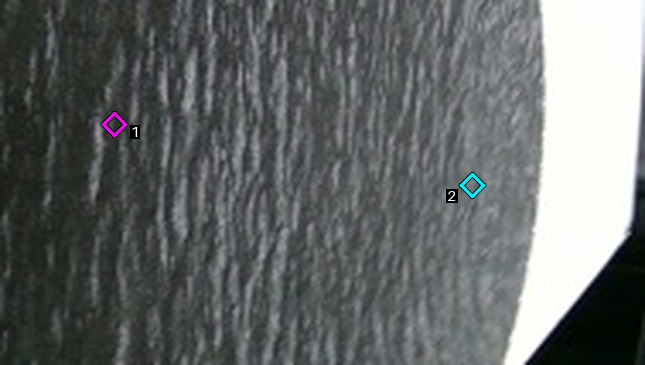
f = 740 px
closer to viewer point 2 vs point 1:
point 1
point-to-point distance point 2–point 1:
14 cm
